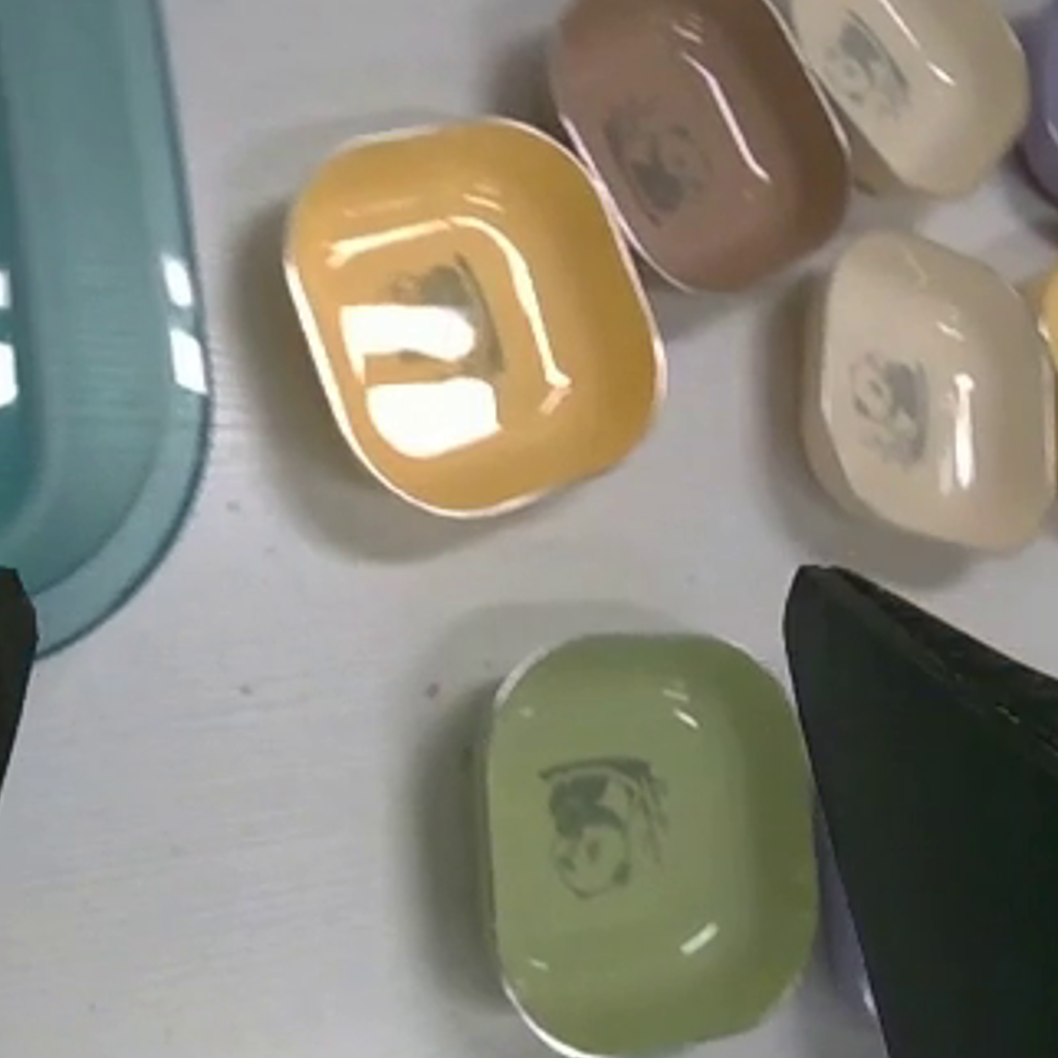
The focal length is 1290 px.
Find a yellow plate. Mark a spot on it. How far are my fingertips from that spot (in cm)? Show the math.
Where the fingertips would meet: at (402, 595), depth ≈ 14.9 cm
Yellow plate: at (468, 297), depth ≈ 50.7 cm
Ahead = object depth − fingertip depth = 50.7 − 14.9 = 35.8 cm
Right of the fingertips ≈ 1.2 cm
Down from the fingertips ≈ -7.8 cm
Distance = √(ahead² + right² + down²) = √(35.8² + 1.2² + (-7.8)²) = 36.7 cm
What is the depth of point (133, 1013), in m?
0.40
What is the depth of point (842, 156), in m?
0.58
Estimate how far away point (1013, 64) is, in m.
0.67
